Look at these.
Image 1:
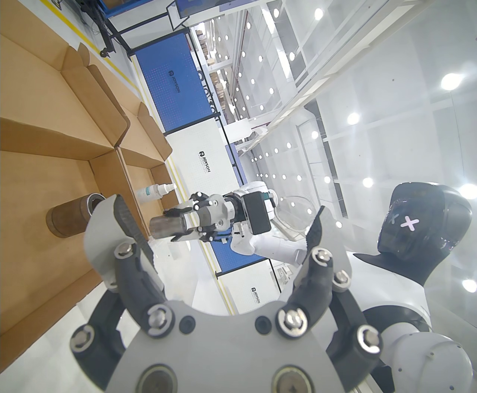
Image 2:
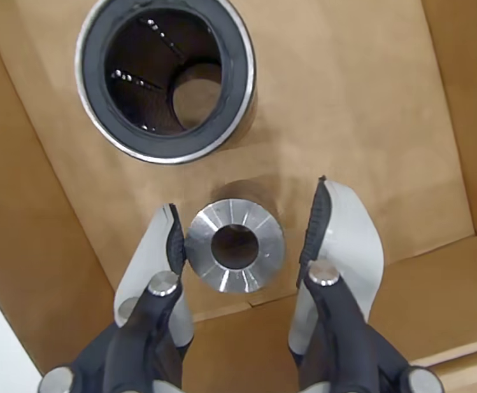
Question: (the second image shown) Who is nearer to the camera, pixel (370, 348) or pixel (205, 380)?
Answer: pixel (370, 348)

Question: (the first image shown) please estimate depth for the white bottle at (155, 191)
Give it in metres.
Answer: about 0.45 m

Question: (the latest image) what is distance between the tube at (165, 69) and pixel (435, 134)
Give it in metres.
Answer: about 0.13 m

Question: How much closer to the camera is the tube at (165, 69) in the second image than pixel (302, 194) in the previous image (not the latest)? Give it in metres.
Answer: 5.48 m

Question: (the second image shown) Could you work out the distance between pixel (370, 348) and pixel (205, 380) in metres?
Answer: about 0.09 m

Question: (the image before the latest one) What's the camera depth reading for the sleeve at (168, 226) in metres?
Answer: about 0.28 m

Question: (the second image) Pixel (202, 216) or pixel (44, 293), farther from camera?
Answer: pixel (44, 293)

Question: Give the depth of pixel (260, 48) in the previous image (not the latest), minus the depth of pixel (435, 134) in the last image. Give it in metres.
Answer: 4.41 m

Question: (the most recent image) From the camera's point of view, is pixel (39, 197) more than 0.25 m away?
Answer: no

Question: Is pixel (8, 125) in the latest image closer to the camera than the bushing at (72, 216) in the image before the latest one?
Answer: yes

